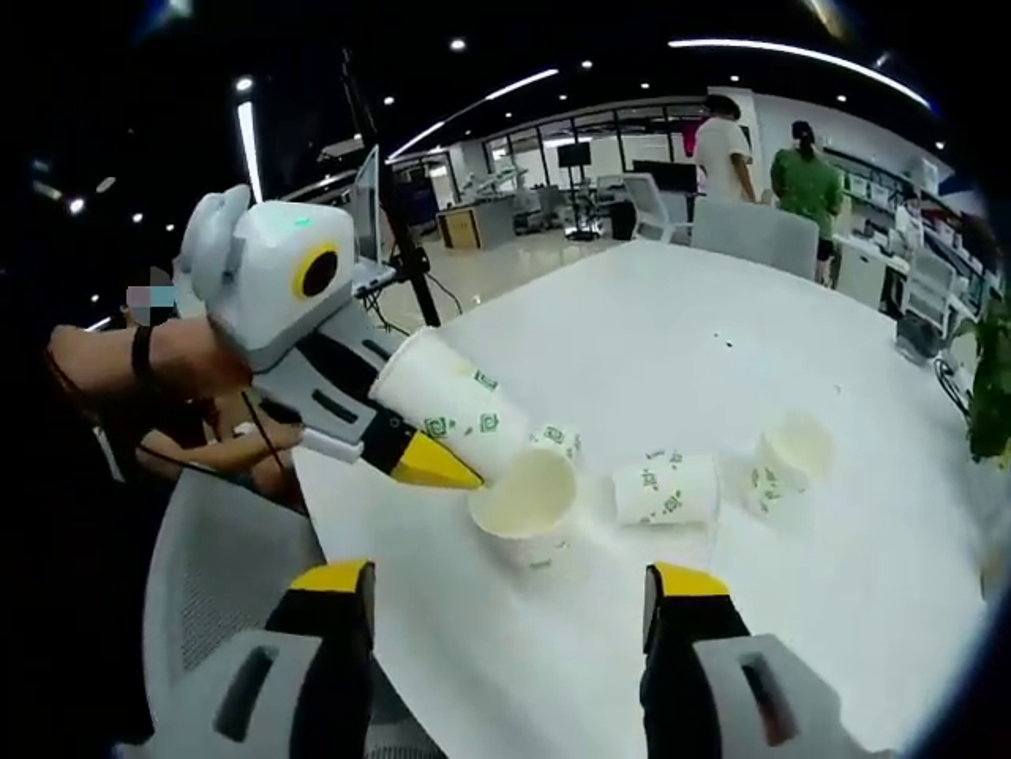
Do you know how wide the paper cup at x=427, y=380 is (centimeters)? 4
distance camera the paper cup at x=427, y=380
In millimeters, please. 169
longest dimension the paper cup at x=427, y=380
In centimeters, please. 8
